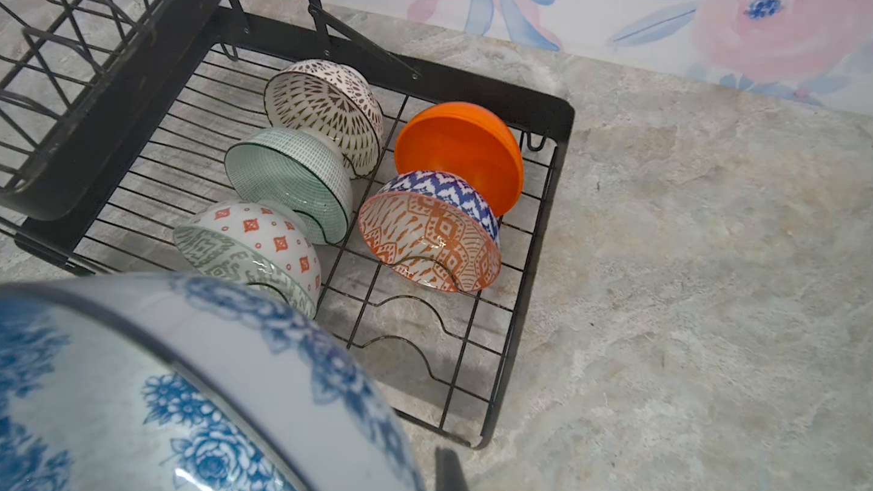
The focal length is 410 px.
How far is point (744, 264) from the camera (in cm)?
37.2
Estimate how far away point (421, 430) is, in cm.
33.2
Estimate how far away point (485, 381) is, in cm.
34.3
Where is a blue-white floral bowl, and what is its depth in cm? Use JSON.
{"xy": [179, 453], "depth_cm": 12.4}
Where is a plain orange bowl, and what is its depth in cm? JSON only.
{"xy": [454, 139], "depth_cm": 34.5}
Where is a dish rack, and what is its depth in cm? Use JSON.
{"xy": [62, 129], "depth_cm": 14.7}
